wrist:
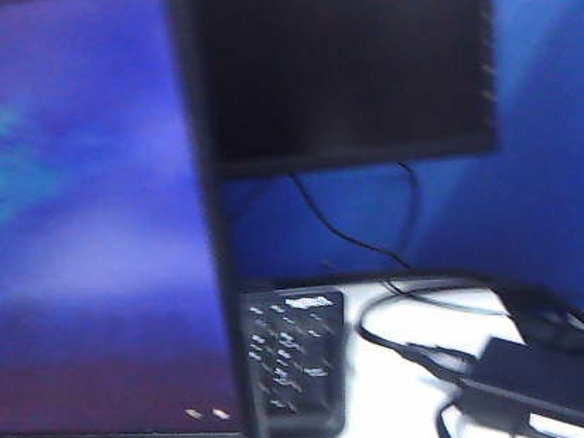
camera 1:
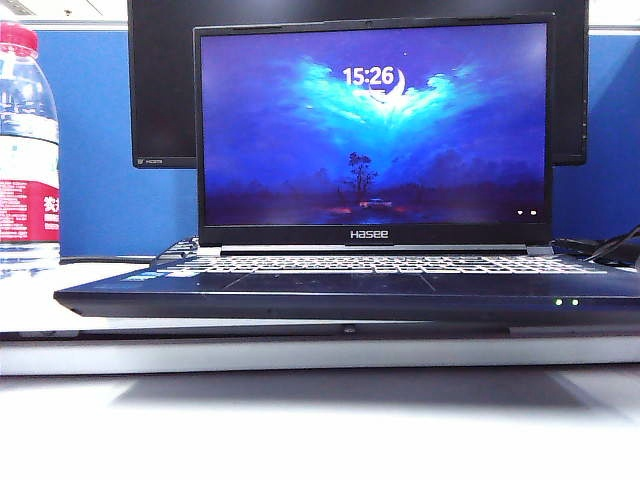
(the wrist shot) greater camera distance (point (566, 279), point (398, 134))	Point (566, 279)
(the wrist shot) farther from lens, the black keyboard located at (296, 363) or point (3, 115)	The black keyboard located at (296, 363)
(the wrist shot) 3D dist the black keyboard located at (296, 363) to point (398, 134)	16.1 centimeters
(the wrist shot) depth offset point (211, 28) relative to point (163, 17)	16.5 centimeters
